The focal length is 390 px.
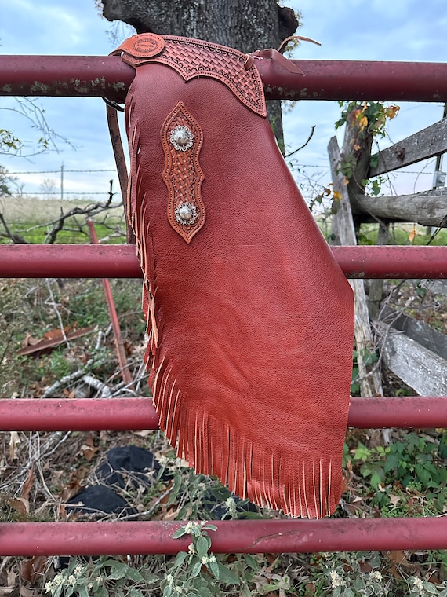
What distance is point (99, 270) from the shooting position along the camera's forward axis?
827mm

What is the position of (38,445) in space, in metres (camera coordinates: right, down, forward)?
(-0.94, 0.74, 1.99)

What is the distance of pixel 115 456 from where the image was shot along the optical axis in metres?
2.03

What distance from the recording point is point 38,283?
146 inches

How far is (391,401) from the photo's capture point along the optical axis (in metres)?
0.93

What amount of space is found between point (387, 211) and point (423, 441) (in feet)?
4.43

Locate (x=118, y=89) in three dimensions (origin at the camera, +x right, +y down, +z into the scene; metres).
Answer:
(-0.21, -0.42, 0.78)

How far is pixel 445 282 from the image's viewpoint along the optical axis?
2.20m

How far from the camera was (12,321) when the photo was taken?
2.62 metres

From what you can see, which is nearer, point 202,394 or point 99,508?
point 202,394

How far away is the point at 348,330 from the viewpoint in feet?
2.67

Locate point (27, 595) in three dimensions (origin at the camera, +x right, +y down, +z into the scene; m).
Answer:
(-0.65, 0.98, 1.30)

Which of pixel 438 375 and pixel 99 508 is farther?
pixel 438 375

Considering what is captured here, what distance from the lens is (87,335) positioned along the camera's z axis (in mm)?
3490

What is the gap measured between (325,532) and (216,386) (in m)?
0.47

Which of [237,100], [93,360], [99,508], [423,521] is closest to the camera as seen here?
[237,100]

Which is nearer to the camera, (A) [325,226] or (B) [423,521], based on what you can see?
(B) [423,521]

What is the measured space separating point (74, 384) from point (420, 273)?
8.42 ft

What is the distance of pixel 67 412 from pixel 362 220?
107 inches

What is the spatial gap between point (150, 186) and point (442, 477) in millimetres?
1990

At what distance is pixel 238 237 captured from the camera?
0.80m

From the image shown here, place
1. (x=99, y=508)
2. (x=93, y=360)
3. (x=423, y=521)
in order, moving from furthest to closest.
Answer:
(x=93, y=360), (x=99, y=508), (x=423, y=521)

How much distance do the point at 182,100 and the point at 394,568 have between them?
1.59 metres
